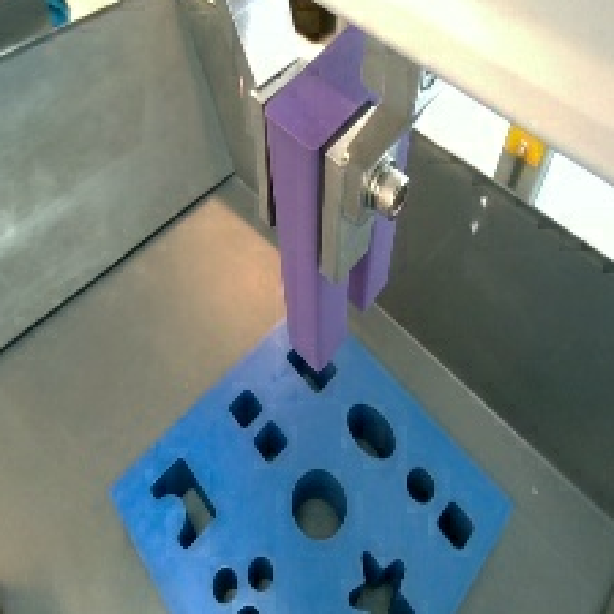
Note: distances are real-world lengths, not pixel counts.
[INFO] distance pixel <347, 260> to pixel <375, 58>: 53 millimetres
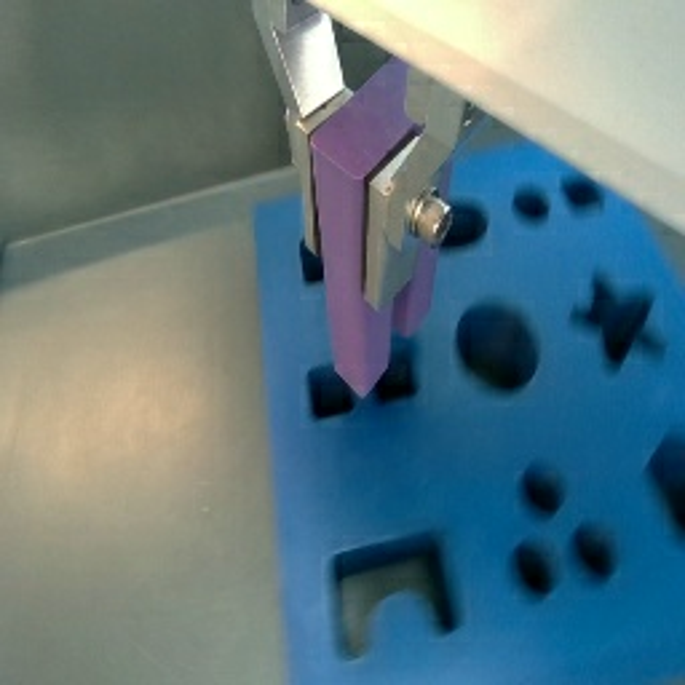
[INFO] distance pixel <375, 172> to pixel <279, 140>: 250 millimetres
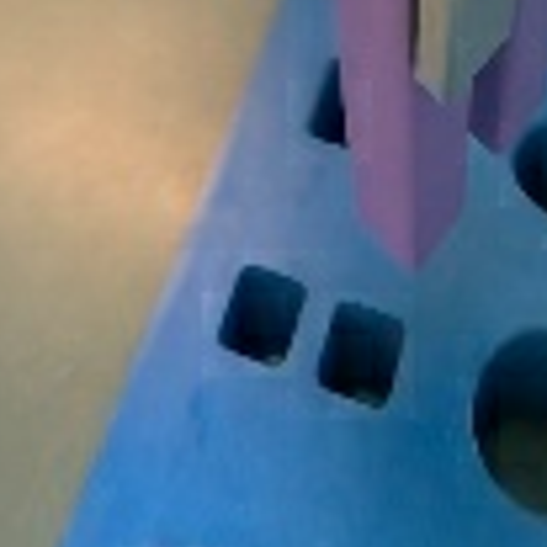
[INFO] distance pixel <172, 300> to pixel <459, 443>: 96 millimetres
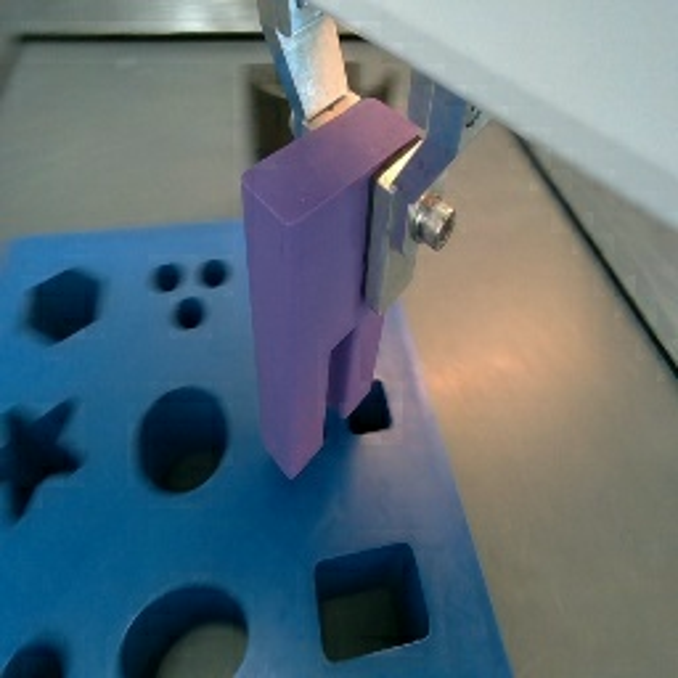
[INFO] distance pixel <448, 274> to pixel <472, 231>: 53 millimetres
